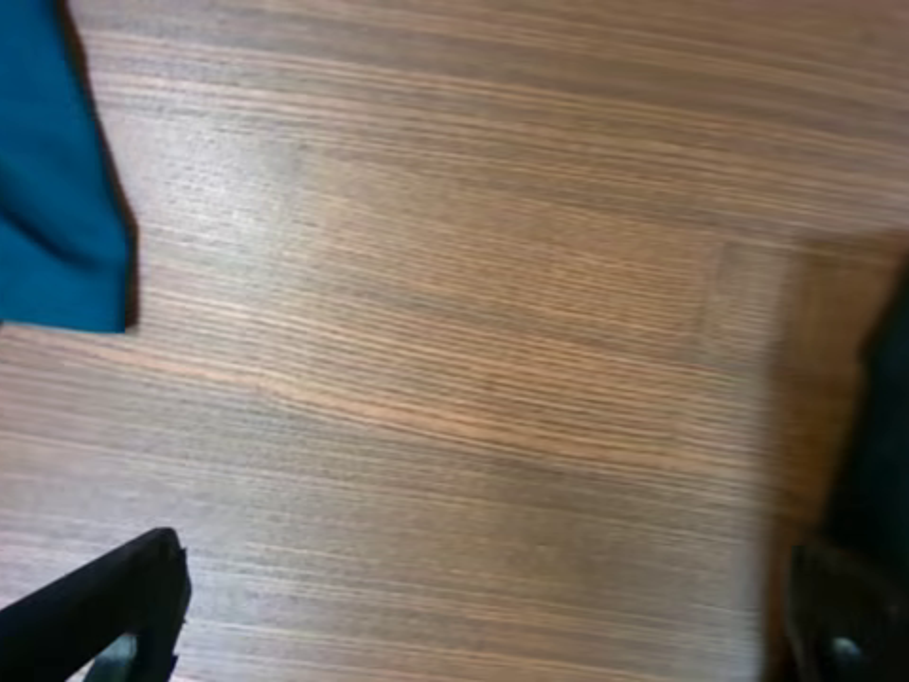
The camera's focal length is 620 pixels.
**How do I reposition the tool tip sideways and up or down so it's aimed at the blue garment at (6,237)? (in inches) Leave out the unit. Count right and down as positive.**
-6.8, -0.4

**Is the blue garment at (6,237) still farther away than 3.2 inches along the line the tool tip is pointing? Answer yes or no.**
yes

